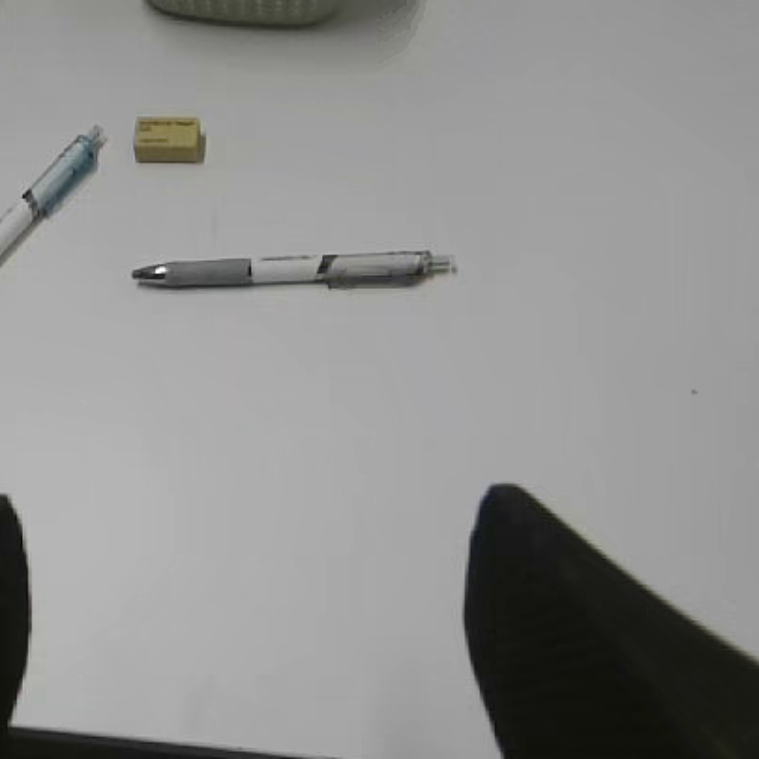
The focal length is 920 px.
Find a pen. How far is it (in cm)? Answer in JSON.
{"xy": [75, 162], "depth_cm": 45.1}
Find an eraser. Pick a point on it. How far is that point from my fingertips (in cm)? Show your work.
Where the fingertips would meet: pixel (251, 562), depth: about 12.1 cm
Eraser: pixel (167, 141), depth: about 45.4 cm
Forward = object depth - fingertip depth = 45.4 - 12.1 = 33.3 cm
Right of the fingertips: about -4.5 cm
Down from the fingertips: about -13.8 cm
Total distance = sqrt(forward^2 + right^2 + down^2) = sqrt(33.3^2 + (-4.5)^2 + (-13.8)^2) = 36.3 cm
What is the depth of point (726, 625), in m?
0.332
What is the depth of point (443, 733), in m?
0.313
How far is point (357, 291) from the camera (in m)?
0.414
